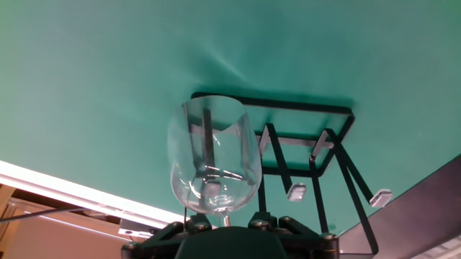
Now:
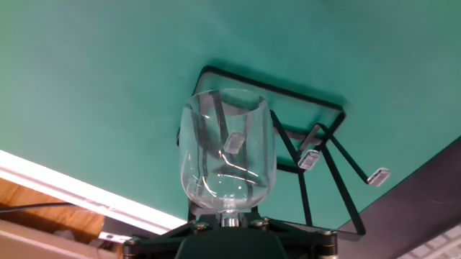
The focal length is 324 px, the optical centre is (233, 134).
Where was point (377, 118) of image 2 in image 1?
[393, 119]
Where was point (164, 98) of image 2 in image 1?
[162, 110]
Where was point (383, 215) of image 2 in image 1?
[404, 212]
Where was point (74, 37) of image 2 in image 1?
[63, 56]
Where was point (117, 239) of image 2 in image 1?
[135, 234]
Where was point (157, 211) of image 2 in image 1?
[168, 212]
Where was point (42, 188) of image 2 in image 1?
[55, 195]
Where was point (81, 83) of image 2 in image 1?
[77, 99]
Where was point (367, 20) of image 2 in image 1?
[376, 19]
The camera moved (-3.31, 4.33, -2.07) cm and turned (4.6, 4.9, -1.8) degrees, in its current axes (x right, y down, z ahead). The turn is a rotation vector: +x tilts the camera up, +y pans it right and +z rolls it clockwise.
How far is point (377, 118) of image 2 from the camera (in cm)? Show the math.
Same point in image 1: (393, 119)
Lens distortion: small
Corrected for the turn = (393, 119) rotated by (-4.6, -4.9, 1.8) degrees = (360, 150)
Parallax in y = 150 − 118 = 32 px
Pixels from centre = 150 − 134 = 16 px
Depth = (focal length × move down − pixels from centre × move ahead) / parallax = (324 × 4.33 − 16 × (-2.07)) / 32 = (1402.92 − (-33.12)) / 32 = 1436.04 / 32 = 44.9 cm
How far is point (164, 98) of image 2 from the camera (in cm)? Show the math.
Same point in image 1: (162, 110)
Lens distortion: small
Corrected for the turn = (162, 110) rotated by (-4.6, -4.9, 1.8) degrees = (133, 133)
Parallax in y = 133 − 98 = 35 px
Pixels from centre = 133 − 134 = -1 px
Depth = (focal length × move down − pixels from centre × move ahead) / parallax = (324 × 4.33 − (-1) × (-2.07)) / 35 = (1402.92 − 2.07) / 35 = 1400.85 / 35 = 40.0 cm
